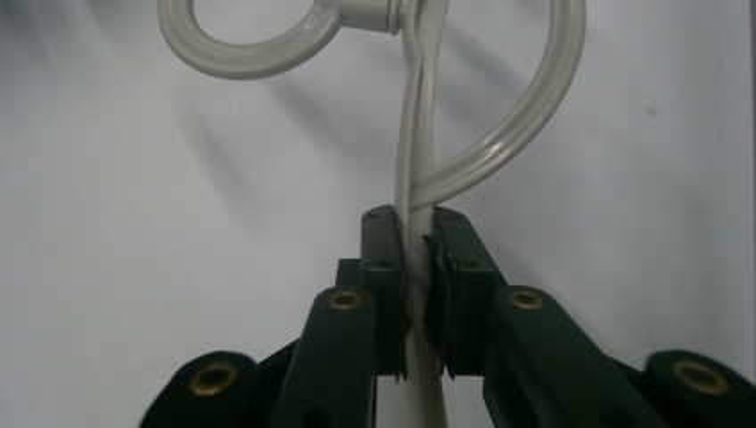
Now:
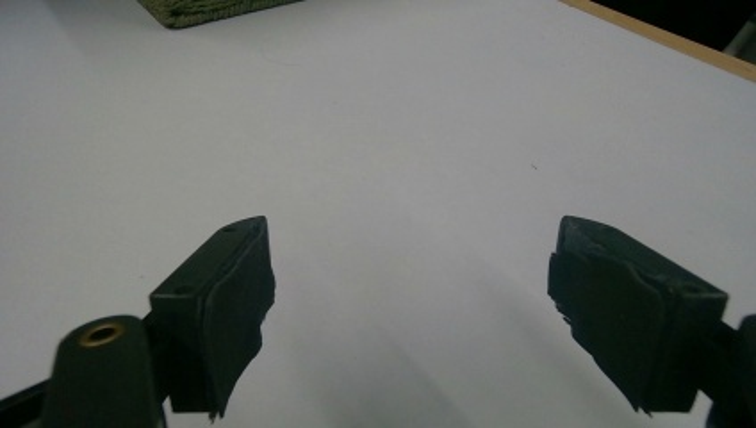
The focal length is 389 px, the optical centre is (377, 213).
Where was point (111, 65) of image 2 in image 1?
[126, 35]
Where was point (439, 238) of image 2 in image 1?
[492, 249]
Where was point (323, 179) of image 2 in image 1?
[349, 168]
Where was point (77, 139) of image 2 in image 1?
[105, 144]
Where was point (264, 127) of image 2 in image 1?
[282, 98]
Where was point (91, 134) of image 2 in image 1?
[116, 135]
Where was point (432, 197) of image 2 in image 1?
[487, 183]
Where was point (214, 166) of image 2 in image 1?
[231, 163]
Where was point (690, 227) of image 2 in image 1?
out of view
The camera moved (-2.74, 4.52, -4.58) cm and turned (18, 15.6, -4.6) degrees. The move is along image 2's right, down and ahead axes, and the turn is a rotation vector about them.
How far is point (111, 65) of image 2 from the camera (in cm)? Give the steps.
Match in image 1: (126, 35)
Lens distortion: small
With the camera's turn undone = (126, 35) rotated by (-18, -15.6, 4.6) degrees = (-5, 119)
Parallax in x = -5 - 111 = -116 px
Pixels from centre = -5 - 377 = -382 px
Depth = (focal length * move right - pixels from centre * move ahead) / parallax = (389 * (-2.74) - (-382) * (-4.58)) / (-116) = (-1065.86 - 1749.56) / (-116) = -2815.42 / (-116) = 24.3 cm
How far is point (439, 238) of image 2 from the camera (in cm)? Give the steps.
Match in image 1: (492, 249)
Lens distortion: small
With the camera's turn undone = (492, 249) rotated by (-18, -15.6, 4.6) degrees = (379, 382)
Parallax in y = 382 - 238 = 144 px
Pixels from centre = 382 - 213 = 169 px
Depth = (focal length * move down - pixels from centre * move ahead) / parallax = (389 * 4.52 - 169 * (-4.58)) / 144 = (1758.28 - (-774.02)) / 144 = 2532.3 / 144 = 17.6 cm
